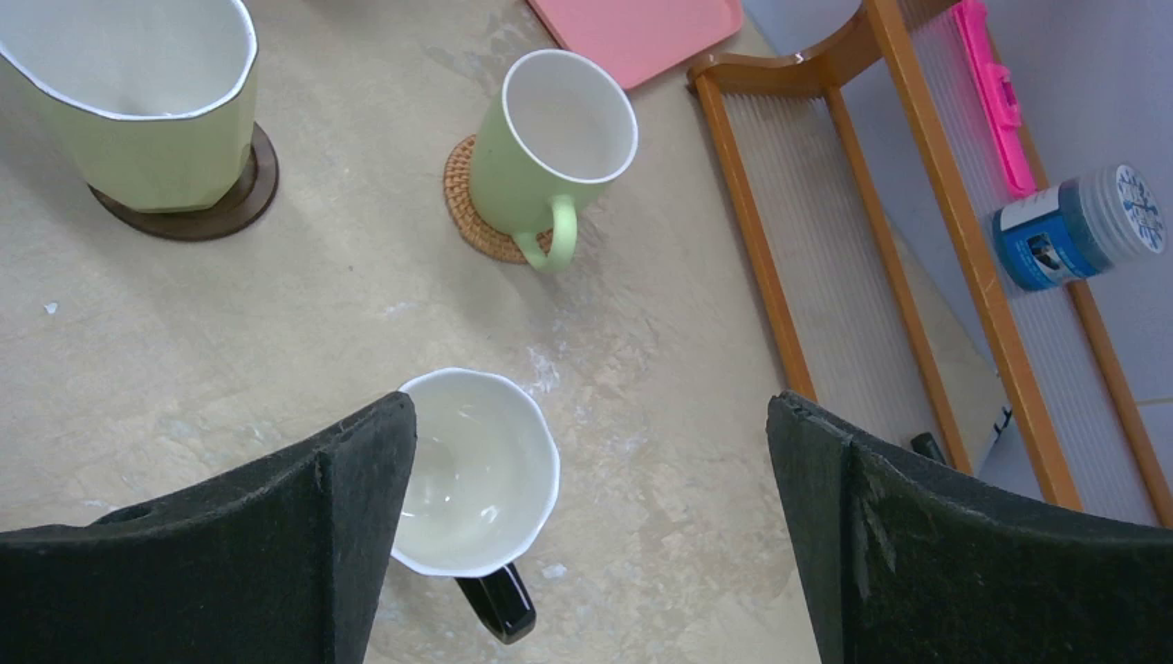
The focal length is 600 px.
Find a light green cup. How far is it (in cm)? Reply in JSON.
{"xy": [559, 132], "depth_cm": 37.1}
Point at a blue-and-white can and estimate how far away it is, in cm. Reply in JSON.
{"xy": [1085, 227], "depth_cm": 36.1}
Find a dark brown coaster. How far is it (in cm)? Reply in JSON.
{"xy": [201, 224], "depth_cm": 32.1}
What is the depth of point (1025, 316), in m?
0.40
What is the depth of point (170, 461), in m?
0.29
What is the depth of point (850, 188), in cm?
59.3
